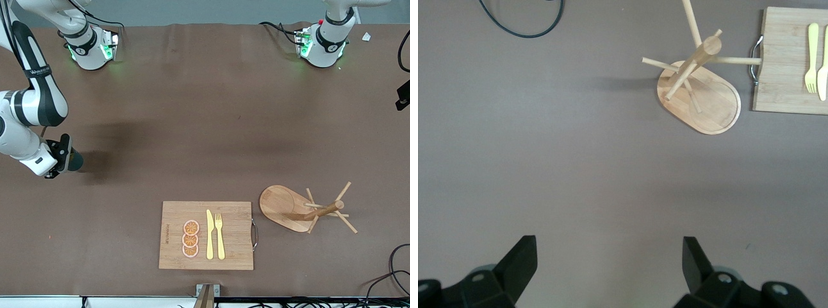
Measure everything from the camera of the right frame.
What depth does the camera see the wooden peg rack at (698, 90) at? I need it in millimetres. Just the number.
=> 607
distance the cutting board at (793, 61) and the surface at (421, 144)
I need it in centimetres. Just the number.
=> 94.8
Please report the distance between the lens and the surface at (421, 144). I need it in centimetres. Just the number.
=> 63.7
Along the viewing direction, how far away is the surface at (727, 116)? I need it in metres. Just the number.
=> 0.614
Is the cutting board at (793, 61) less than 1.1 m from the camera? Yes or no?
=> Yes.
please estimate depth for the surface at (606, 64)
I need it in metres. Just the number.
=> 0.610
